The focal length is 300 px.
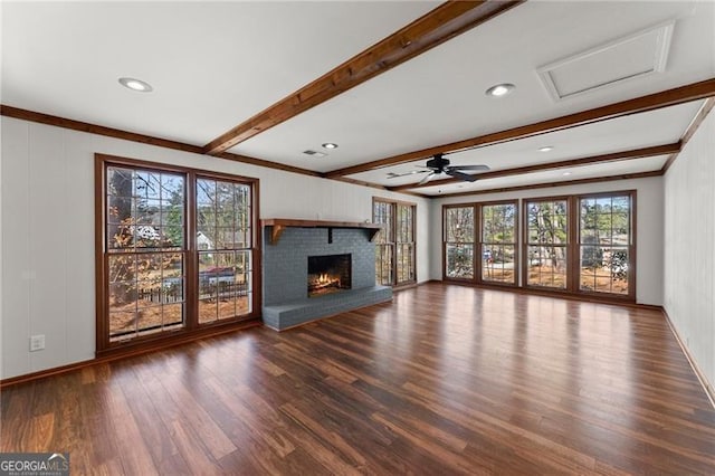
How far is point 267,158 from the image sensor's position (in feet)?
15.1

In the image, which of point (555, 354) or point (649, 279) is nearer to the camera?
point (555, 354)

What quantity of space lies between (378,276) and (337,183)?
249cm

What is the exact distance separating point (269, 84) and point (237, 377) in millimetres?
2681

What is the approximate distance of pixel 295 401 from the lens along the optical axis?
248 cm

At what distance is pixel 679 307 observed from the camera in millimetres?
3906

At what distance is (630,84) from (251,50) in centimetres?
284

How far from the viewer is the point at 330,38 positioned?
1.80 metres

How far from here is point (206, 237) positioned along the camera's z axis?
418cm

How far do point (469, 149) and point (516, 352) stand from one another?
2.56 meters

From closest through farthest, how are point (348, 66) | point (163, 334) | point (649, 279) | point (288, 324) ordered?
point (348, 66), point (163, 334), point (288, 324), point (649, 279)

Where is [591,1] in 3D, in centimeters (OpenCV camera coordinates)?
(118, -119, 150)

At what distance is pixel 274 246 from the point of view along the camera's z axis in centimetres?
481

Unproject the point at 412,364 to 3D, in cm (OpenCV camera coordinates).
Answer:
(59, 135, 317)

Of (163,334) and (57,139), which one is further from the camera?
(163,334)

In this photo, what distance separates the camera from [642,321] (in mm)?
4699

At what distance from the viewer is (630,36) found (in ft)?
5.72

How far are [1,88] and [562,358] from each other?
19.1 feet

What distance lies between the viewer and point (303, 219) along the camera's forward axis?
529 centimetres

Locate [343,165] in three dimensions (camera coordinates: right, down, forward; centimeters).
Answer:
(-24, -126, 519)

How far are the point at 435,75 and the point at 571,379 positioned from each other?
299cm

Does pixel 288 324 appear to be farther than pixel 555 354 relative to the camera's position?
Yes

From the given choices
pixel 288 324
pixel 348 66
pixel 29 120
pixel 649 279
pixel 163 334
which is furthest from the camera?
pixel 649 279
